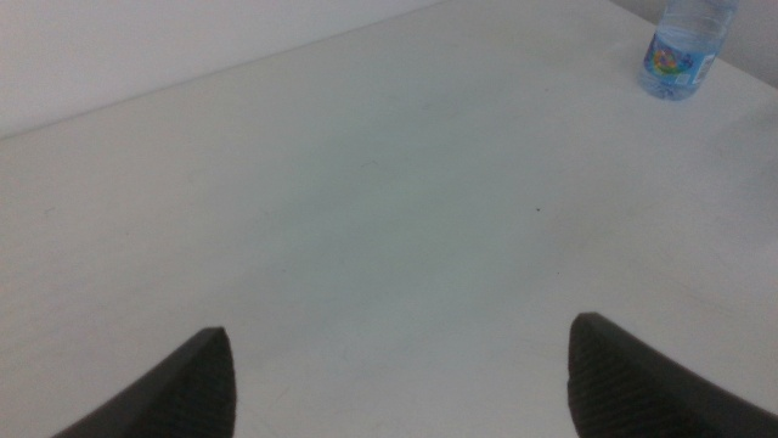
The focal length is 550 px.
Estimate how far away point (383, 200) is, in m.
0.495
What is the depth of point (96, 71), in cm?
52.7
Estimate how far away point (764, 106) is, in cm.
59.0
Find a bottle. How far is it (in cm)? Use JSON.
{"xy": [683, 49], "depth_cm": 53.7}
